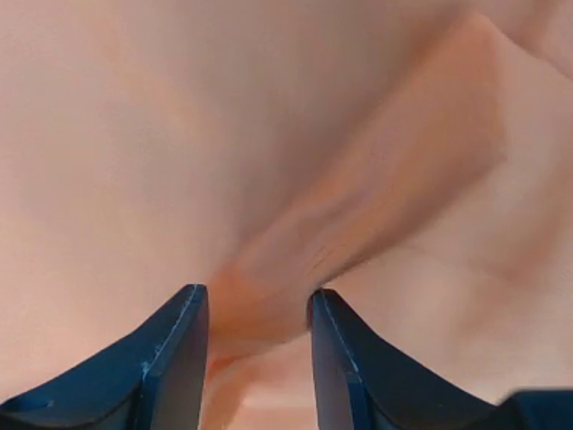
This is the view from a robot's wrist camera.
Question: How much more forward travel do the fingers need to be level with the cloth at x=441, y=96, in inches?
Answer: 1.4in

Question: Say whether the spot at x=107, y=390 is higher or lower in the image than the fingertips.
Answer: lower

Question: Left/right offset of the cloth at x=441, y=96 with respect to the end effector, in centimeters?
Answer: 4.5cm right

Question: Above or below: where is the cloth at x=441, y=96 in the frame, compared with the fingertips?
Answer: above

